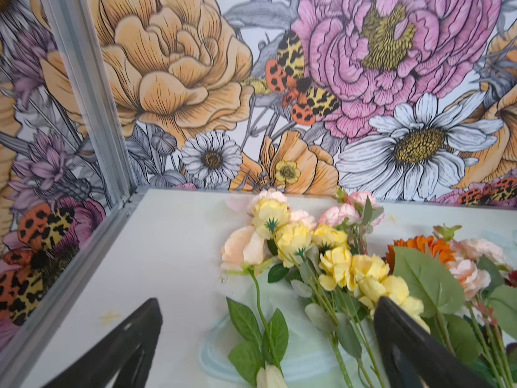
Query: Shove the green stem @ (273, 352) away from the orange flower @ (441, 251): does it go left or right in this picture? Format: JSON
Result: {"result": "left"}
Query: From this camera angle, which side of the green stem @ (273, 352) should you avoid searching to find the orange flower @ (441, 251): right or left? Format: JSON
Result: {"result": "left"}
Query: Rotating the picture 90 degrees counterclockwise, which would sit farther right, the orange flower @ (441, 251) or the green stem @ (273, 352)? Format: JSON
Result: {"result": "the green stem"}
